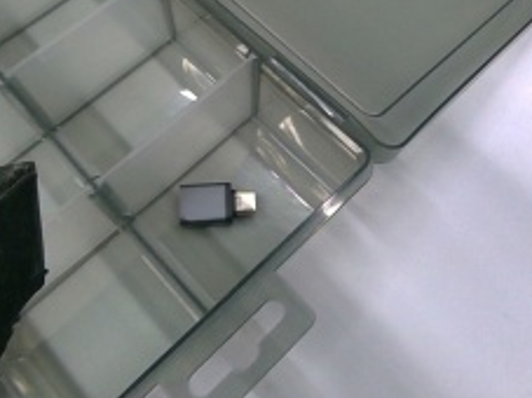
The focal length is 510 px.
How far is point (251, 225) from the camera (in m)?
0.18
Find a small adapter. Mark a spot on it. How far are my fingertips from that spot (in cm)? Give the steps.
Where the fingertips would meet: at (278, 170), depth ≈ 11.2 cm
Small adapter: at (212, 204), depth ≈ 17.6 cm
Ahead = object depth - fingertip depth = 17.6 - 11.2 = 6.4 cm
Right of the fingertips ≈ -1.8 cm
Down from the fingertips ≈ 1.6 cm
Straight-line distance = √(ahead² + right² + down²) = √(6.4² + (-1.8)² + 1.6²) = 6.8 cm
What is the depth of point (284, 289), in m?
0.14
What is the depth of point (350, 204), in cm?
18.5
